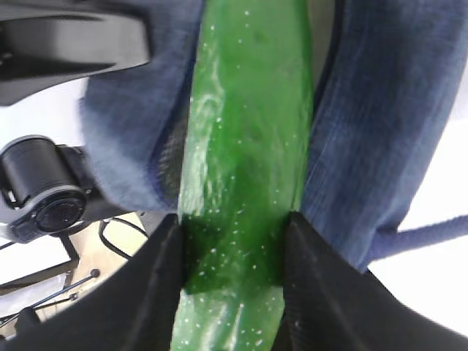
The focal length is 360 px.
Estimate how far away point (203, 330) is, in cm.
11.2
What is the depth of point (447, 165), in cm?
26.7
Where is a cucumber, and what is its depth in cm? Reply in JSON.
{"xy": [246, 160], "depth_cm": 10.7}
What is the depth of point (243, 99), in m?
0.106
